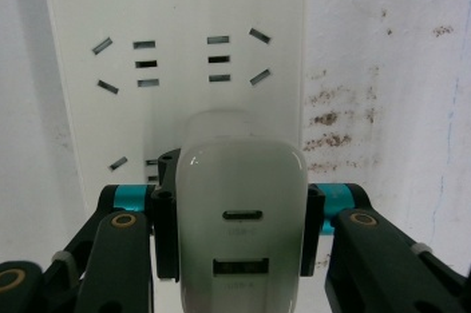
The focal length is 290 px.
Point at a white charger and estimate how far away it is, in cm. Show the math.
Position in the image: (241, 175)
Endpoints: (178, 214), (304, 214)
Size in pixels = 304 − 178 = 126 px
Actual size ≈ 3.2 cm
Depth = focal length × actual size / size in pixels = 290 × 3.2 / 126 = 7.4 cm
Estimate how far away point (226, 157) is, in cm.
6.8
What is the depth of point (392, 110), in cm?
13.5
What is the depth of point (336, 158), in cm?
14.1
